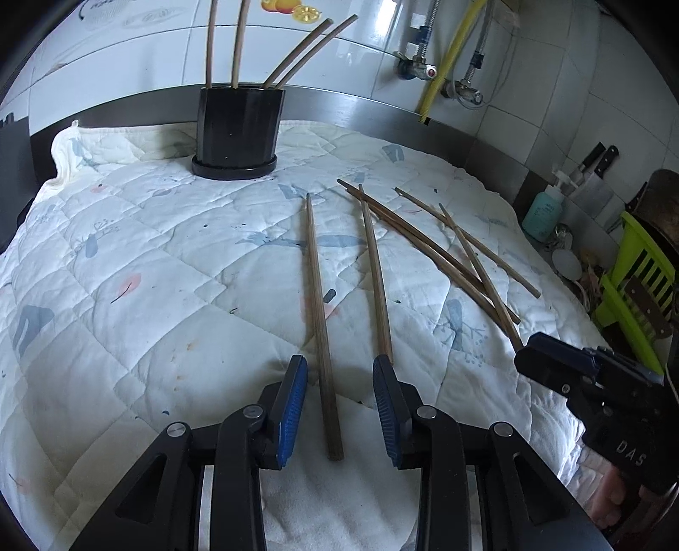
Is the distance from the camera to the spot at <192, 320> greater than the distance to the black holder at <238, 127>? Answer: nope
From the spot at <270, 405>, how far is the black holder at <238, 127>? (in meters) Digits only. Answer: 0.274
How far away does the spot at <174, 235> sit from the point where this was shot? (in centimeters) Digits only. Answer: 17.3
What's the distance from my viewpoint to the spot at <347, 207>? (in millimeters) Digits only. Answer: 262
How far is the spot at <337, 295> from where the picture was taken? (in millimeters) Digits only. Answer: 168
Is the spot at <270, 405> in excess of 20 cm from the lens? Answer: nope
